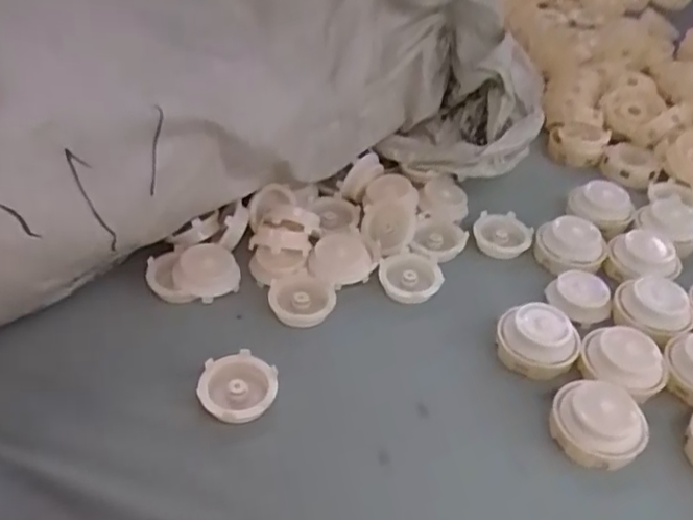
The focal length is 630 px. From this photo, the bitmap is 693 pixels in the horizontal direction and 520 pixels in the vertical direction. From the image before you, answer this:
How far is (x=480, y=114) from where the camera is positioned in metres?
0.63

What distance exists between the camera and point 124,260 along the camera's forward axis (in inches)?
20.98

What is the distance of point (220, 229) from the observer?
0.56 metres

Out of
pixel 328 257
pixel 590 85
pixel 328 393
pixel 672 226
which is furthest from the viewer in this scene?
pixel 590 85

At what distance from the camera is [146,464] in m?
0.41

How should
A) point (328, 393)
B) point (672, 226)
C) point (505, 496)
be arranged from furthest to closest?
point (672, 226), point (328, 393), point (505, 496)

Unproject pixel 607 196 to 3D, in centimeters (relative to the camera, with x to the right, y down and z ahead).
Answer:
(25.6, -6.2, 61.9)

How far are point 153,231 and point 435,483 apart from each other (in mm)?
272

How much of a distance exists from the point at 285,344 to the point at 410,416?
11.3 centimetres

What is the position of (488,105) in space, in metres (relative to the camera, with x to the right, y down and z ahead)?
(0.138, -0.149, 0.614)

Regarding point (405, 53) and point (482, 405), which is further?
point (405, 53)

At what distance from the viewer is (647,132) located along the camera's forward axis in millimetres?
706

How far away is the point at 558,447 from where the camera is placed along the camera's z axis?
1.474ft

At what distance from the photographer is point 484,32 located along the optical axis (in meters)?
0.59

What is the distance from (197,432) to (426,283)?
0.747ft

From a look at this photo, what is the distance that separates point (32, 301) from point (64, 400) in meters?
0.08

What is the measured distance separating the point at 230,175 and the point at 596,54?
23.61 inches

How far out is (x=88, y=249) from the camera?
1.450 feet

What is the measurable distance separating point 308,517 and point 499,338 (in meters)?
0.20

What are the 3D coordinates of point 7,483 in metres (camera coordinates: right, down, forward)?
(-0.210, 0.139, 0.392)

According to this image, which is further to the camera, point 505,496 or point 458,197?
point 458,197

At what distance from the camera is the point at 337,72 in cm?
54.5

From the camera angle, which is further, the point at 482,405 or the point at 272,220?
the point at 272,220
